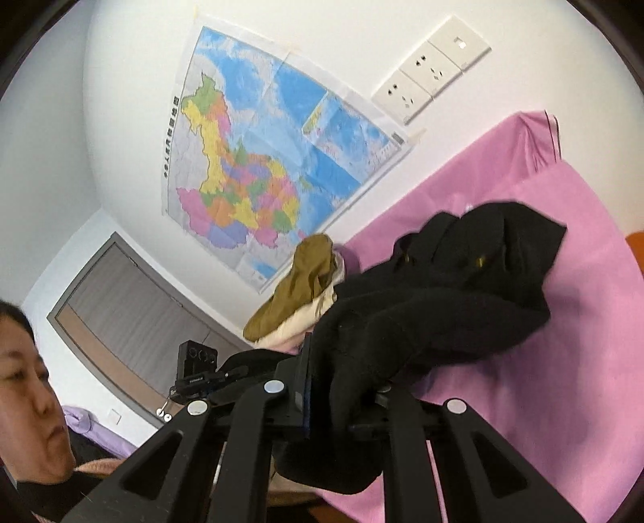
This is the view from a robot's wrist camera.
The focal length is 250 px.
Question: Give me the range from the camera to the coloured map at pixel (250, 160).
Answer: 618 mm

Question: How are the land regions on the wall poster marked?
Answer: They are filled with patches of different colours, such as yellow, green, pink and purple.

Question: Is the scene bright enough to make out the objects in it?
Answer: Yes, the scene is well lit and the objects are easy to make out.

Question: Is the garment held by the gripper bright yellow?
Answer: No, it's black.

Question: What is the distance between the camera and the point at (445, 91)?
Answer: 323 mm

